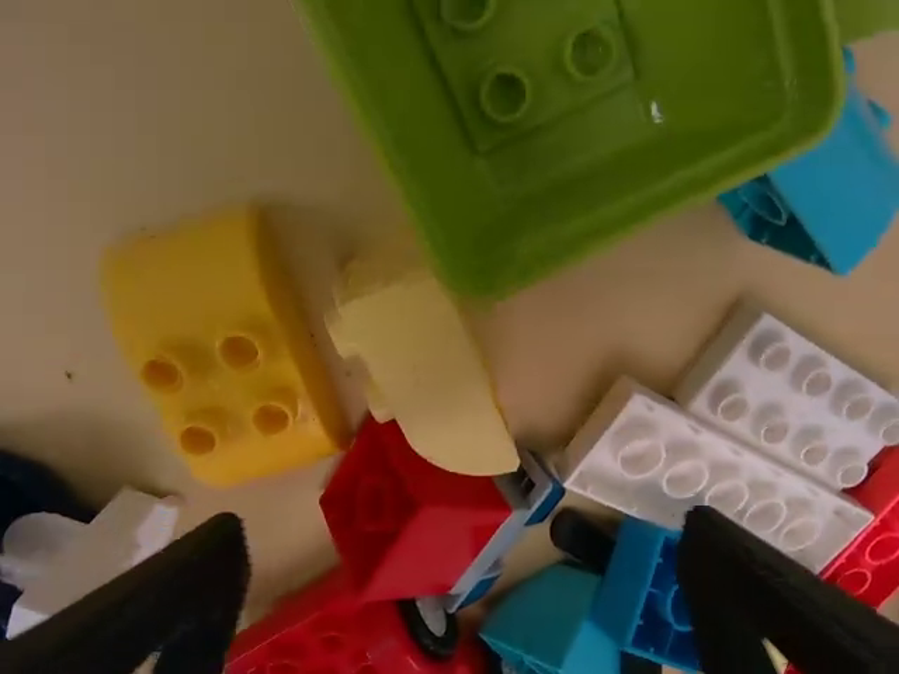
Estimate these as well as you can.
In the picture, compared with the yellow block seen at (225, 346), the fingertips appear lower.
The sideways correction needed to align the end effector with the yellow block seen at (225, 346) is 0.05 m to the left.
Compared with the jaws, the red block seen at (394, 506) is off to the left.
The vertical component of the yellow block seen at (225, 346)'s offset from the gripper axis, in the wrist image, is 0.02 m up.
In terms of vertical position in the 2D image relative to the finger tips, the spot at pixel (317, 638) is further down.
